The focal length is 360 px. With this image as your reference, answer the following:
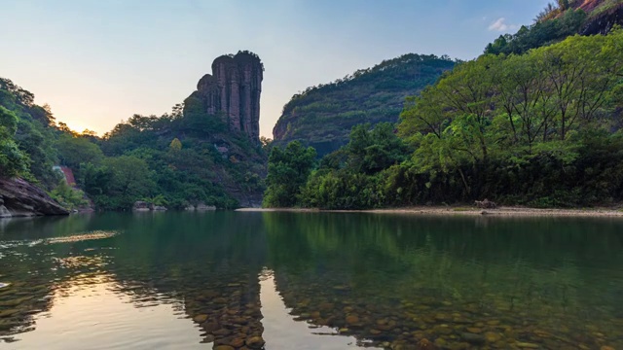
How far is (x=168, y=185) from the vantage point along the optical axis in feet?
261

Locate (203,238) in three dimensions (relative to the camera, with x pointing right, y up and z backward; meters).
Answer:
(-5.12, -3.04, -17.09)

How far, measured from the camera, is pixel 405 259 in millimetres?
10258

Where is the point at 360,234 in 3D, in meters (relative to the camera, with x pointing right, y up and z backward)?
(2.37, -2.89, -17.34)

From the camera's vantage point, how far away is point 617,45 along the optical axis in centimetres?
2694

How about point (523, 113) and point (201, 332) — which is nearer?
point (201, 332)

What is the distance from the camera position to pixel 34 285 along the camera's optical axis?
7.71m

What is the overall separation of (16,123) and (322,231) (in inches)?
1483

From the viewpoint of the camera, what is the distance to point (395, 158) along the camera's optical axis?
4575cm

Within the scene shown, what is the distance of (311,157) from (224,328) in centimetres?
5293

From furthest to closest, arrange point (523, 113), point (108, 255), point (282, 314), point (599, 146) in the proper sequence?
point (523, 113), point (599, 146), point (108, 255), point (282, 314)

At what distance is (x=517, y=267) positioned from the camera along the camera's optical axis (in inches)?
342

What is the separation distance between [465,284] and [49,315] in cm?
747

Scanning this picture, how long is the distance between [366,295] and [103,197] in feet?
223

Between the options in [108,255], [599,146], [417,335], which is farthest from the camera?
[599,146]

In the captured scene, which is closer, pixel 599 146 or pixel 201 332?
pixel 201 332

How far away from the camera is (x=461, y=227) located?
1927 cm

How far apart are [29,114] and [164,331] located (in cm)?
8979

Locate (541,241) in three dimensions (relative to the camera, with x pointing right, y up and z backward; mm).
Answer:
(8306, -2406, -12953)

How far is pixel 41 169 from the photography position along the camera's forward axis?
48.6 meters

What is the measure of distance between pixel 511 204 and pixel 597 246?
21.3 m

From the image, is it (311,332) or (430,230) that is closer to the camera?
(311,332)

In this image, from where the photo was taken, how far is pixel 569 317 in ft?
17.1
